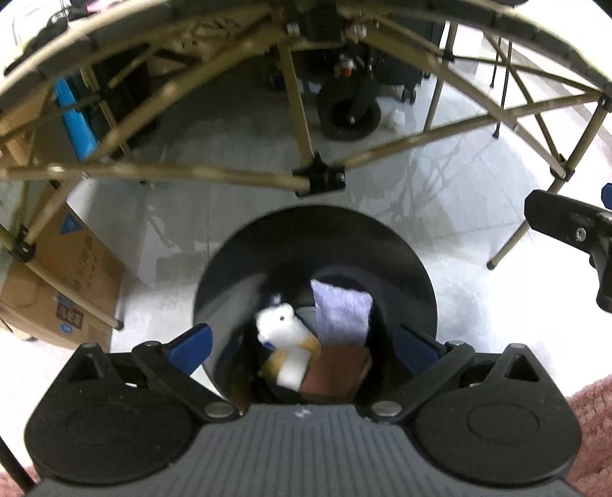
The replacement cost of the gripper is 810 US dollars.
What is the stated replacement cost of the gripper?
810 US dollars
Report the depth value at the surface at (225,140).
approximately 78.5 centimetres
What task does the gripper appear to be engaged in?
Picking or placing items in a container
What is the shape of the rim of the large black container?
Round
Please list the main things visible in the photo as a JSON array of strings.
["black gripper", "black round container", "white plush toy", "pale purple cloth-like item", "brown block-like item", "cardboard box", "metal frame", "black wheel", "tiled floor", "pink fabric"]
